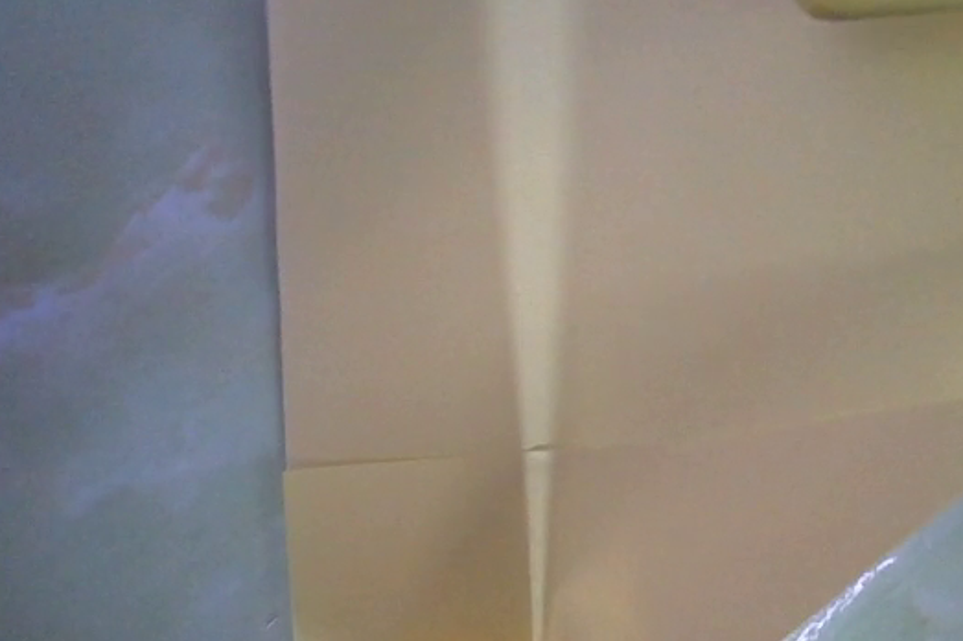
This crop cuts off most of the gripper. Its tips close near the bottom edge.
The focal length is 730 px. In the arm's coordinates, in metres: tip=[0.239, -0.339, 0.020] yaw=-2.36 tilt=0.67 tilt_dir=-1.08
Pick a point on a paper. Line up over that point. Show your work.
Paper: at (700, 247)
Spot straight below the gripper: (588, 634)
Error right in the image ≈ 0.017 m
Error up in the image ≈ 0.055 m
Image right, in the arm's axes = (cos(yaw), sin(yaw)) = (cos(-2.36), sin(-2.36)) = (-0.710, -0.704)
Image up, in the arm's axes = (-sin(yaw), cos(yaw)) = (0.704, -0.710)
Move = error right × image right + error up × image up = 0.017 × (-0.710, -0.704) + 0.055 × (0.704, -0.710) = (0.027, -0.051) m
New position = tip + move = (0.239, -0.339) + (0.027, -0.051) = (0.266, -0.390) m
Length of the move = √(0.027² + (-0.051)²) = 0.058 m
Lined up to begin with (within 0.02 m)? 0.058 ≥ 0.02, so no
